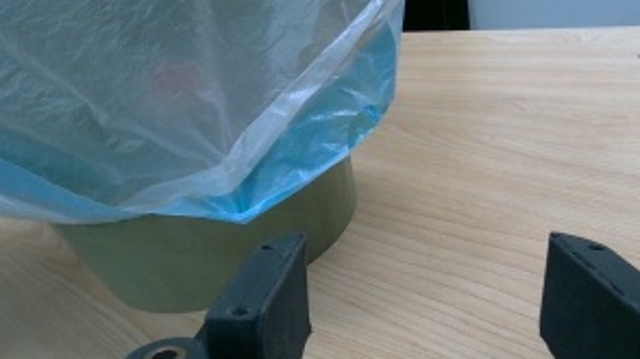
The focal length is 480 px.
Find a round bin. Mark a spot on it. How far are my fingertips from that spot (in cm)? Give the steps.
Where the fingertips would meet: at (421, 268), depth ≈ 11.2 cm
Round bin: at (207, 260), depth ≈ 22.9 cm
Ahead = object depth − fingertip depth = 22.9 − 11.2 = 11.7 cm
Right of the fingertips ≈ -9.4 cm
Down from the fingertips ≈ 0.3 cm
Distance = √(ahead² + right² + down²) = √(11.7² + (-9.4)² + 0.3²) = 15.0 cm
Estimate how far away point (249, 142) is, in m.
0.188
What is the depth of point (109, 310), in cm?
26.0
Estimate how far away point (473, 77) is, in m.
0.445
